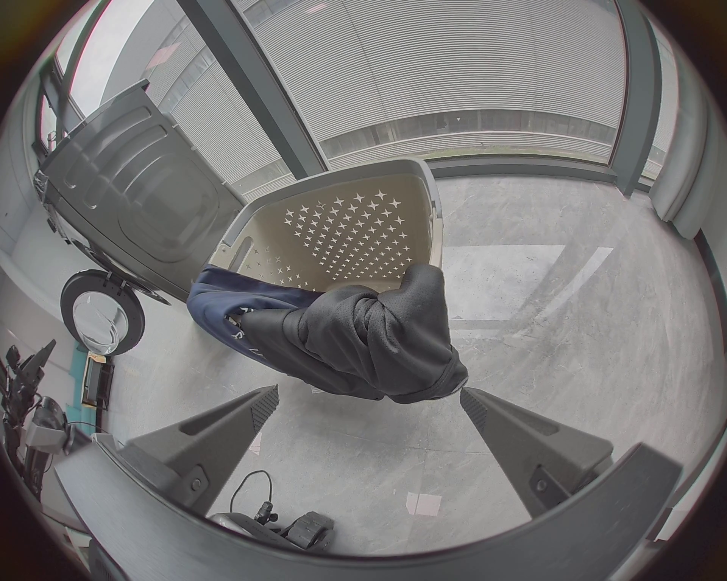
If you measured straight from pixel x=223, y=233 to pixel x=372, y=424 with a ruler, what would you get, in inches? Around 28.2 inches.
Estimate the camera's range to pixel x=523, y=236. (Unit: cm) 51.0 centimetres, roughly.
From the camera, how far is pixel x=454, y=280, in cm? About 52.8 centimetres.
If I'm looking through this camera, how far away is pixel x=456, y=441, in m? Somewhere near 0.338 metres.
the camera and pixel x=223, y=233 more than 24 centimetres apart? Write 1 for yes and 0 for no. 1
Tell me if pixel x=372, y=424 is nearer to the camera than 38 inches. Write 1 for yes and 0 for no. 1
